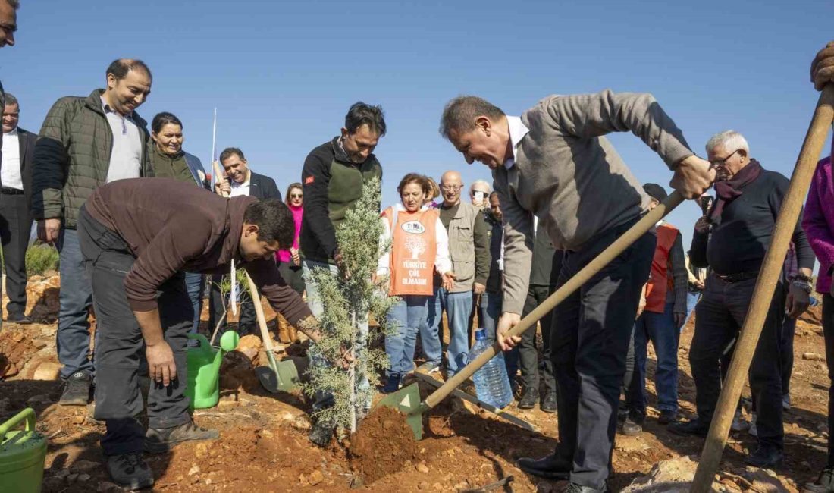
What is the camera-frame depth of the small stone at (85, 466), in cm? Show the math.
Edges: (71, 466), (100, 466)
Real size across the view: about 18.0 cm
Size in the image = 100 - 71 = 29 px
Focal length: about 570 px
Depth = focal length * real size / size in the image = 570 * 18.0 / 29 = 353.8 cm
